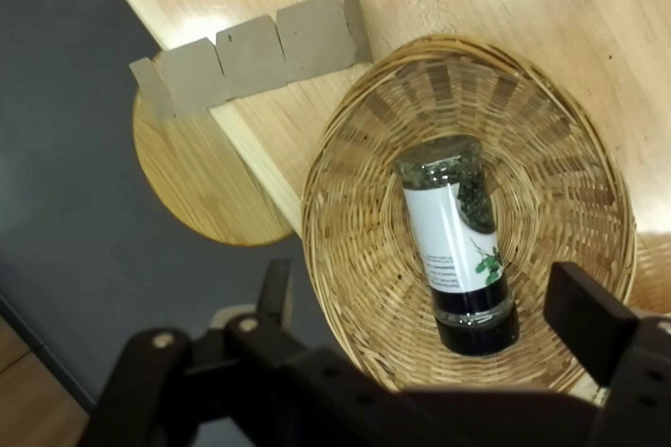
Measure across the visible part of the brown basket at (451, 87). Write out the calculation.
Real size: about 16.8 cm
Opposite edges: (303, 211), (631, 212)
Size in the image = sqrt((631 - 303)^2 + (212 - 211)^2) = 328 px
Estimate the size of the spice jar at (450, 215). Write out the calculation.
Real size: about 13.2 cm
Opposite edges: (434, 139), (480, 355)
Size in the image = sqrt((480 - 434)^2 + (355 - 139)^2) = 221 px
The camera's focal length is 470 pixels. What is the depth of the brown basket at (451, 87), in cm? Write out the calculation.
Distance = focal length * real size / size in the image = 470 * 16.8 / 328 = 24.1 cm
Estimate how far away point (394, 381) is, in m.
0.307
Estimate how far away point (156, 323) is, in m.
1.794
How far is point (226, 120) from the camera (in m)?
0.331
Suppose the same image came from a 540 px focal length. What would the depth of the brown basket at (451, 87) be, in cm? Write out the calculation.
Distance = focal length * real size / size in the image = 540 * 16.8 / 328 = 27.7 cm
